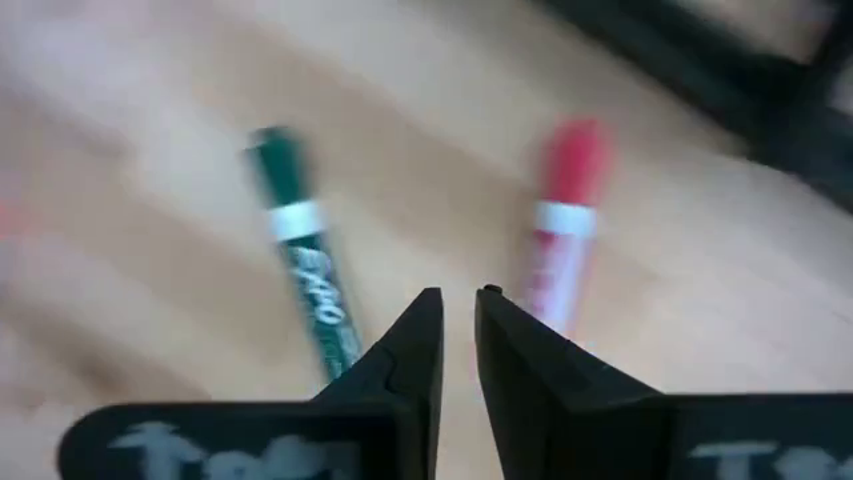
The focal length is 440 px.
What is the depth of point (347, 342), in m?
0.192
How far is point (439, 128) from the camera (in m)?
0.165
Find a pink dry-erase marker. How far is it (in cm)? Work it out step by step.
Location: (576, 151)
Edge pixels: (537, 219), (593, 231)
Span in the image = sqrt((593 - 537)^2 + (231 - 219)^2) = 57 px
Actual span ≈ 2.2 cm
Distance = focal length * actual span / span in the image = 440 * 2.2 / 57 = 17.0 cm
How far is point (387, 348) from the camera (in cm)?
7.2
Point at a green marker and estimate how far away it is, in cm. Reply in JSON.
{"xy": [280, 162], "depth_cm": 17.4}
